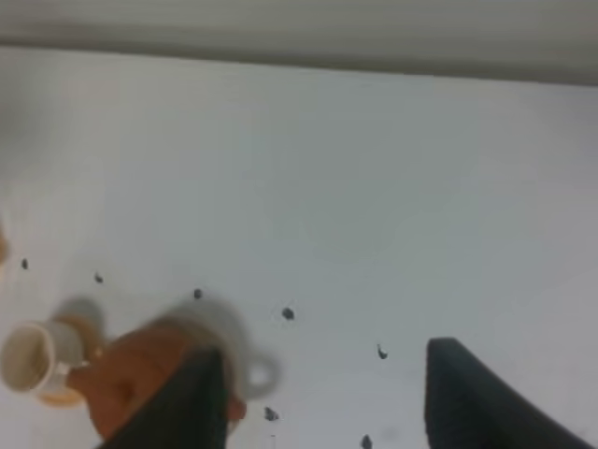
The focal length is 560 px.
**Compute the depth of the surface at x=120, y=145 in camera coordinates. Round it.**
Depth: 0.50 m.

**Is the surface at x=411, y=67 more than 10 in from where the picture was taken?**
yes

